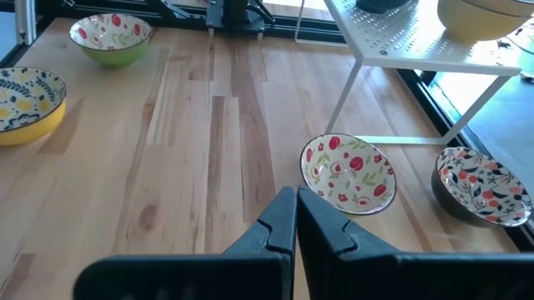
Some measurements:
The fingertips would come level with the glossy round yellow-patterned bowl seen at (32, 87) after a forward move of 0.275 m.
The left-right offset of the glossy round yellow-patterned bowl seen at (32, 87) with respect to the end effector is 0.337 m left.
